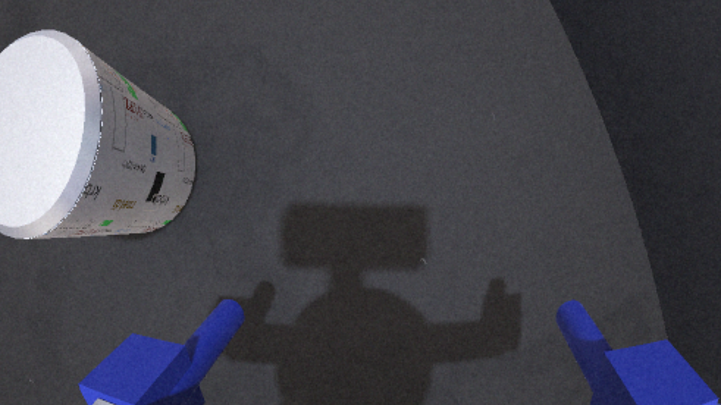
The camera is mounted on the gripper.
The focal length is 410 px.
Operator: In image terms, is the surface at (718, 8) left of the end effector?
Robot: no
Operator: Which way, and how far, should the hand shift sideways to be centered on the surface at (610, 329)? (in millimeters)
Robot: 138 mm to the right, approximately.
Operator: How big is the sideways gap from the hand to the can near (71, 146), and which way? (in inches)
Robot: Probably 3.9 in to the left.
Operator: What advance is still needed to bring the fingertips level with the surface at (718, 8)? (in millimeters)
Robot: Roughly 227 mm ahead of the tips.
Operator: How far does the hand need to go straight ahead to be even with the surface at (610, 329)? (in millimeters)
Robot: About 102 mm, forward only.
